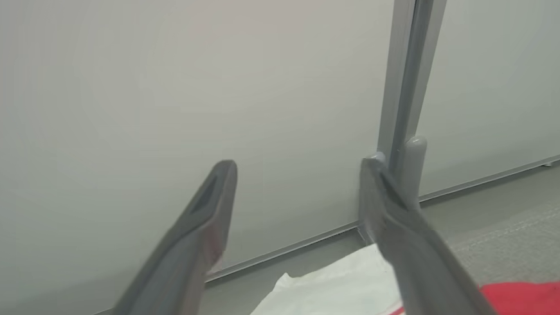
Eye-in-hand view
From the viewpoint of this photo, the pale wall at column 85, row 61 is 10 in away.
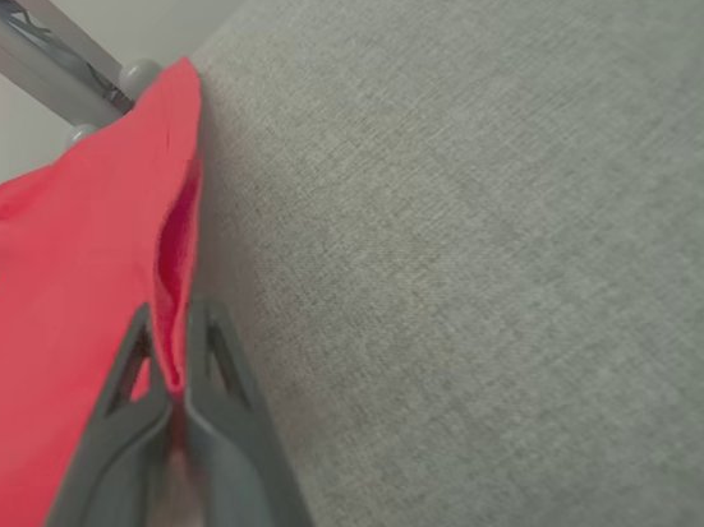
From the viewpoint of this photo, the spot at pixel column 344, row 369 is 6 in away.
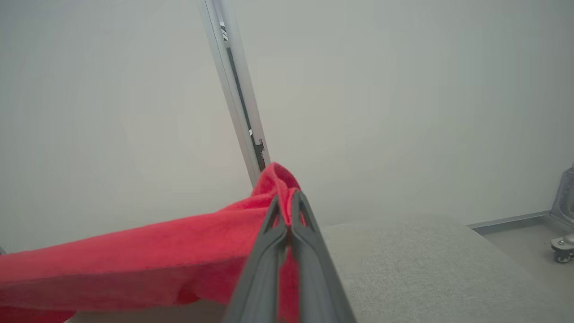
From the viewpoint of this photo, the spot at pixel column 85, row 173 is 26 in away.
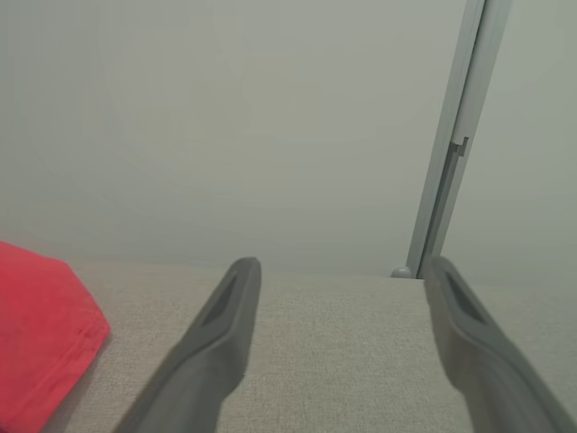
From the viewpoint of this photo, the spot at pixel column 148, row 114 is 25 in away.
